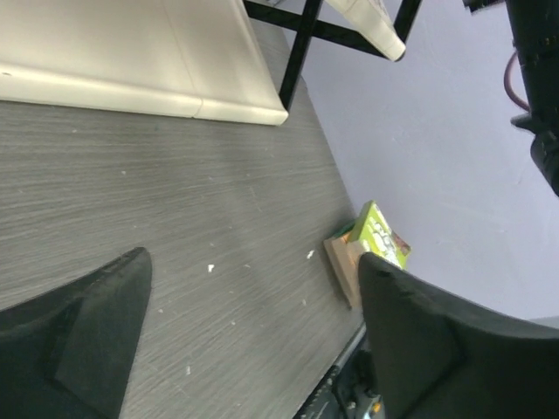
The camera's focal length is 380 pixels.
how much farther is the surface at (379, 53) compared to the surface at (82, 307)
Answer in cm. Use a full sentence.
Along the optical axis, the surface at (379, 53) is offset behind the surface at (82, 307) by 49.1 cm.
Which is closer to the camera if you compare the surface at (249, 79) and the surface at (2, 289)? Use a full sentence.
Of the surface at (249, 79) and the surface at (2, 289), the one in front from the camera's view is the surface at (2, 289).
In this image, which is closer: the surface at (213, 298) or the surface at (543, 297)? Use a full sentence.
Looking at the surface at (213, 298) and the surface at (543, 297), the camera sits closer to the surface at (213, 298).
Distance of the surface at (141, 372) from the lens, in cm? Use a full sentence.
The z-distance from the camera to the surface at (141, 372) is 28.8 cm.
